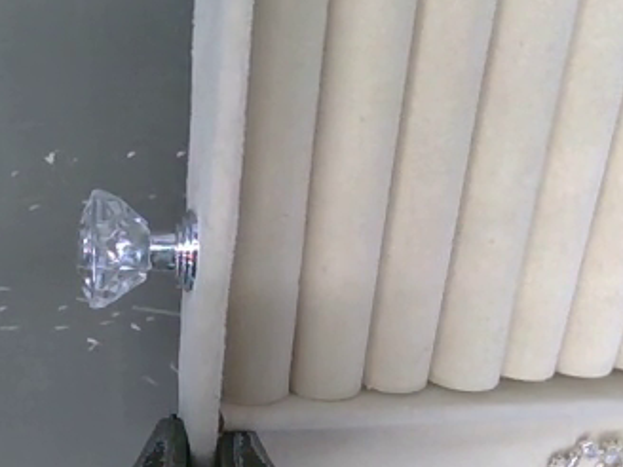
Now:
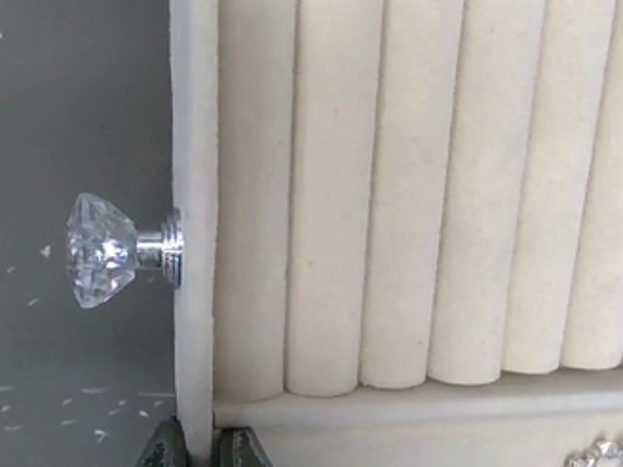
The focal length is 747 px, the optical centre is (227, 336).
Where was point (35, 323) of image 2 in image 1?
[35, 228]
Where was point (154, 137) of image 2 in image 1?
[165, 53]
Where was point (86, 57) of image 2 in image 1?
out of view
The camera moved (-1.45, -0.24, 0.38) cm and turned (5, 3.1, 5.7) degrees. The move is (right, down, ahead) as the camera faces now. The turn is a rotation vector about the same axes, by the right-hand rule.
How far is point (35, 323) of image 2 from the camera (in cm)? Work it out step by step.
Match in image 1: (35, 228)
Lens distortion: small
Without the rotation = (35, 228) rotated by (-5, -3.1, -5.7) degrees = (-14, 314)
Disparity in x = -14 - 35 = -49 px
Pixels from centre = -14 - 227 = -241 px
Depth = (focal length × move right - pixels from centre × move ahead) / disparity = (747 × (-1.45) - (-241) × 0.38) / (-49) = (-1083.15 - (-91.58)) / (-49) = -991.57 / (-49) = 20.2 cm
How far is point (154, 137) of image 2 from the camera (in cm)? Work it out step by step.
Match in image 1: (165, 53)
Lens distortion: small
Without the rotation = (165, 53) rotated by (-5, -3.1, -5.7) degrees = (102, 133)
Disparity in x = 102 - 154 = -52 px
Pixels from centre = 102 - 227 = -125 px
Depth = (focal length × move right - pixels from centre × move ahead) / disparity = (747 × (-1.45) - (-125) × 0.38) / (-52) = (-1083.15 - (-47.5)) / (-52) = -1035.65 / (-52) = 19.9 cm
